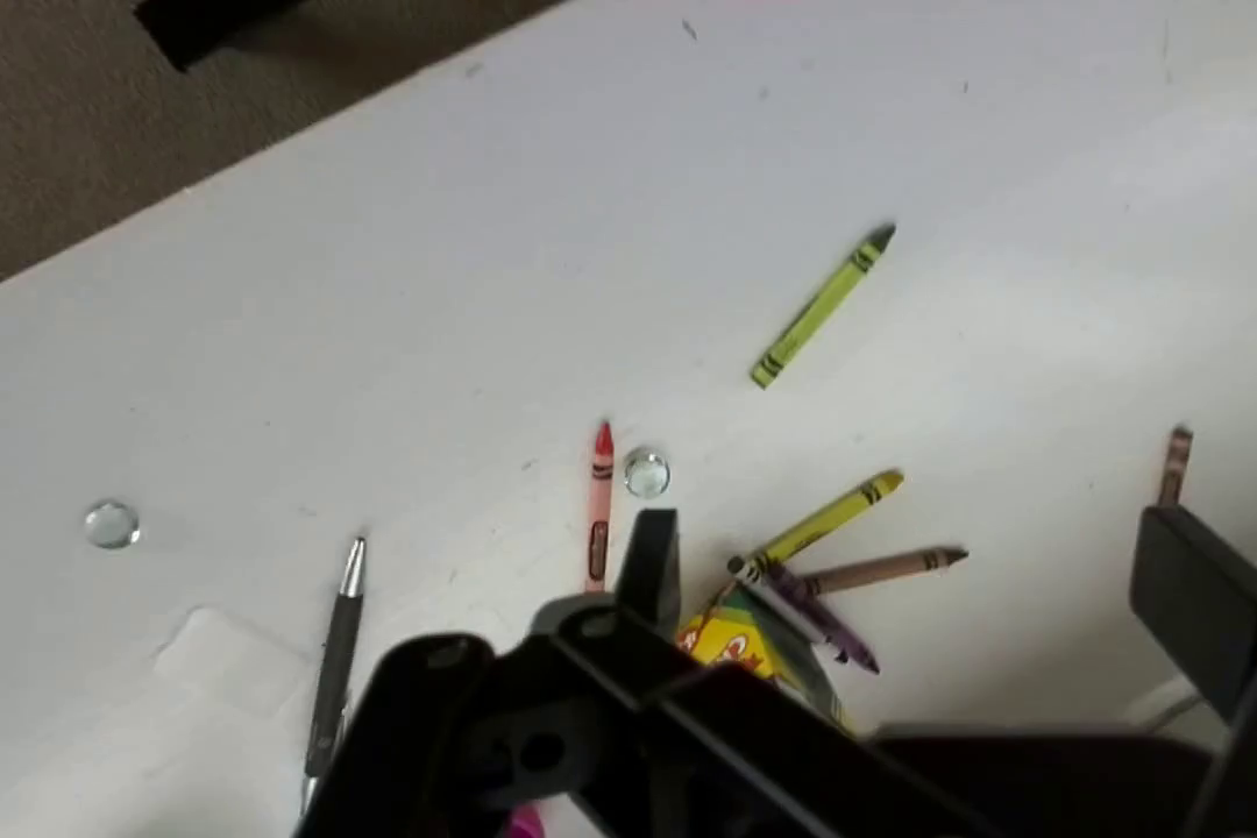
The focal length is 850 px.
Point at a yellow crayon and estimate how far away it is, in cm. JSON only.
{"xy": [881, 484], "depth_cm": 39.9}
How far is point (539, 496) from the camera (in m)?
0.37
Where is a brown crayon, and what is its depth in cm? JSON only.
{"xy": [871, 572], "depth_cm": 41.2}
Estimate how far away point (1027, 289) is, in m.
0.39
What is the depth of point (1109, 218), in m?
0.39
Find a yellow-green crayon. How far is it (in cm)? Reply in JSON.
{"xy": [840, 283], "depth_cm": 36.8}
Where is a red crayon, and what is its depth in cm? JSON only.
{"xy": [602, 467], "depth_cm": 36.9}
